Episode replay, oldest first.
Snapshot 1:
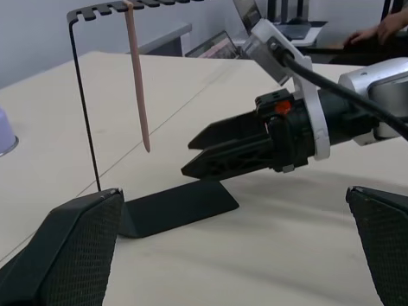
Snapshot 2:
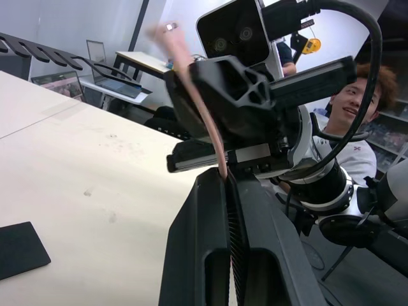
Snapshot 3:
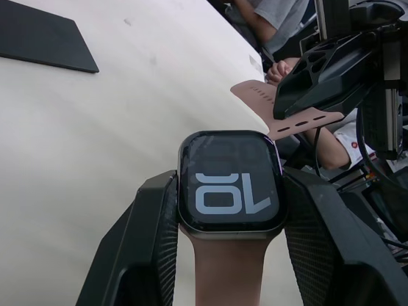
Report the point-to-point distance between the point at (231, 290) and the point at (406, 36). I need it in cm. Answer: 14.3 centimetres
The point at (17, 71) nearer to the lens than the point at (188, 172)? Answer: no
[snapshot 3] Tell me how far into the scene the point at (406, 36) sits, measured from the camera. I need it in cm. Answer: 13.8 centimetres
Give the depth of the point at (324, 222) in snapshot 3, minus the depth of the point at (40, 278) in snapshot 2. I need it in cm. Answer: -17.6 centimetres
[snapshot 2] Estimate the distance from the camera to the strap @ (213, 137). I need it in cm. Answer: 8.0 centimetres
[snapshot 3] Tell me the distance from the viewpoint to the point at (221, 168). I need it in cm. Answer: 9.6 centimetres
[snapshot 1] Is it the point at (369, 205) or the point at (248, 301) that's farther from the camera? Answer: the point at (248, 301)
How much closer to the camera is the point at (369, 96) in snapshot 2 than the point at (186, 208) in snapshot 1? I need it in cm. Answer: 15.2 centimetres
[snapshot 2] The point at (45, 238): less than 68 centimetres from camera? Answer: yes
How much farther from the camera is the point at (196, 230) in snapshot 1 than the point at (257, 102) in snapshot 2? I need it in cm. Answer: 17.6 centimetres
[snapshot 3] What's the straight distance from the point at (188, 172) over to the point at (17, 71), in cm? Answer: 16.3 centimetres
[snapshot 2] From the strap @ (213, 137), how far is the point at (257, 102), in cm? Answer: 3.1 centimetres
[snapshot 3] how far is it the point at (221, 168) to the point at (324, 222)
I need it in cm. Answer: 4.0 centimetres
